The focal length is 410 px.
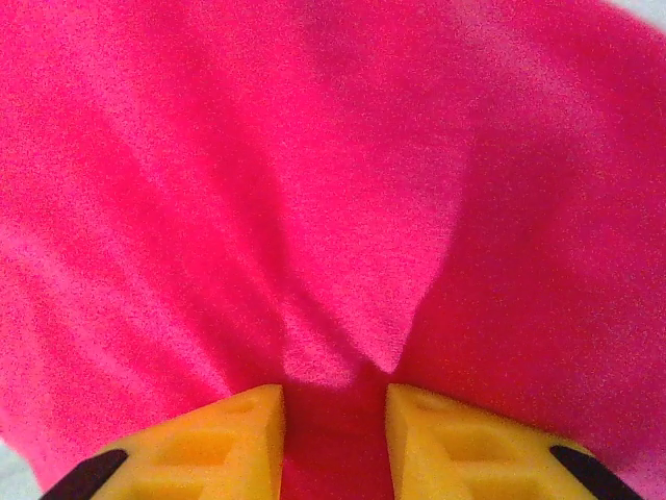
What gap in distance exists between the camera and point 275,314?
9.0cm

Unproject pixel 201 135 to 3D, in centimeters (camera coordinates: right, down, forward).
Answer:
(-2.7, -2.4, 8.6)

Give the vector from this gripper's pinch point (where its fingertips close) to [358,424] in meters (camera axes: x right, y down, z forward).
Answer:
(0.005, 0.005, 0.001)

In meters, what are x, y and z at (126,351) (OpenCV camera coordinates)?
(-0.050, 0.025, 0.101)

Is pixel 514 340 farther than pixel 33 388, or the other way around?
pixel 33 388

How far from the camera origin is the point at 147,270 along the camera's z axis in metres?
0.095

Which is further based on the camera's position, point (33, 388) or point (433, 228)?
point (33, 388)

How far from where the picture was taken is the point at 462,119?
7.0cm

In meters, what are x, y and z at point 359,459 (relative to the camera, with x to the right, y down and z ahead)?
(0.007, 0.050, 0.097)

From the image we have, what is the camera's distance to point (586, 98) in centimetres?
6.4

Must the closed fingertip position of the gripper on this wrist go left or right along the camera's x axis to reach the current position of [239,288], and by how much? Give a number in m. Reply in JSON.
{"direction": "left", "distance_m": 0.021}

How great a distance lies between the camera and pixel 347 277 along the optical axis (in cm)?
8.3

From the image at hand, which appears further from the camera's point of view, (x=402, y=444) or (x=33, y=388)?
(x=33, y=388)

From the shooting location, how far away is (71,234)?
9.8 centimetres

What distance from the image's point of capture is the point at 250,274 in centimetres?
9.1

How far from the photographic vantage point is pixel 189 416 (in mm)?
74

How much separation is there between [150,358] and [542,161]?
9.6 cm

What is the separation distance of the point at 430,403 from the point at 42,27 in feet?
0.386

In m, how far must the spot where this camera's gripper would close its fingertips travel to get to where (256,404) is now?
0.021

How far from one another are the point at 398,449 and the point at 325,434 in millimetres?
23

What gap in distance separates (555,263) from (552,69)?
32 millimetres

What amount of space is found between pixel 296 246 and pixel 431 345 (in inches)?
1.34

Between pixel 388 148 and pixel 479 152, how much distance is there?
16mm

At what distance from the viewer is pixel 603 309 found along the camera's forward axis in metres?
0.066
